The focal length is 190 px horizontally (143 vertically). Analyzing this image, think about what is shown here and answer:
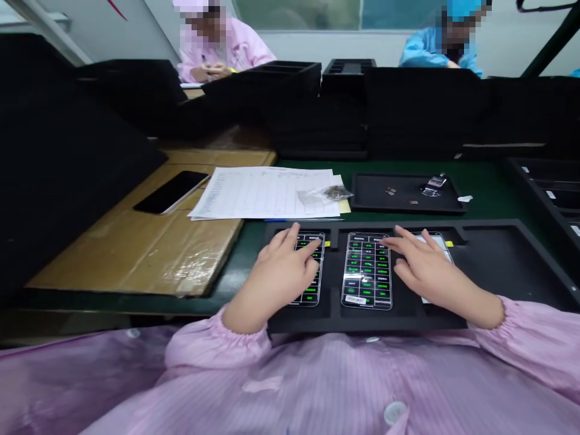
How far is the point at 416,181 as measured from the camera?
0.41 m

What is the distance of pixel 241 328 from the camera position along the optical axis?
0.696 feet

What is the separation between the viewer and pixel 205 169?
1.822ft

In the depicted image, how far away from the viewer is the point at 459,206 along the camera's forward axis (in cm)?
33.6

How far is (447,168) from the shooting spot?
43.1 cm

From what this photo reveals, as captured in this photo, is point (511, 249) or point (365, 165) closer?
point (511, 249)

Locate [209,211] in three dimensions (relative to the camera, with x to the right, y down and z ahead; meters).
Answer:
(-0.157, -0.017, 0.452)

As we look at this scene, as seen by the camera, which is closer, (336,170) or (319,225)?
(319,225)

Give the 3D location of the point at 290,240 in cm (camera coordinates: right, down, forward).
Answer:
(0.2, 4.5, 29.2)

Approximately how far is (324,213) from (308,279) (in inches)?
8.32

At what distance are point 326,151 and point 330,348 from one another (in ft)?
1.80

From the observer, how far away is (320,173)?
0.50 meters

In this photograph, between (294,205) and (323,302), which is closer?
(323,302)

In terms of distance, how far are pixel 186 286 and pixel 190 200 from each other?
238 millimetres

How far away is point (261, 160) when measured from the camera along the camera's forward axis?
0.55m

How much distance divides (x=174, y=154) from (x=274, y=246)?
1.785 ft

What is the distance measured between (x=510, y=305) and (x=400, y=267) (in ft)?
0.40

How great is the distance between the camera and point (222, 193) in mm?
482

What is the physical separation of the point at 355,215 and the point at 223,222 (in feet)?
0.88

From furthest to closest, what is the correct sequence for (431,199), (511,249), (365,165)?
(365,165)
(431,199)
(511,249)

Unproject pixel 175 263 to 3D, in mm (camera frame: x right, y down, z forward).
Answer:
(-186, 104, 388)

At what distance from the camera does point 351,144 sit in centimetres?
50.8

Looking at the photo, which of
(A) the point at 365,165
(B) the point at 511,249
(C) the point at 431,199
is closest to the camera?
(B) the point at 511,249
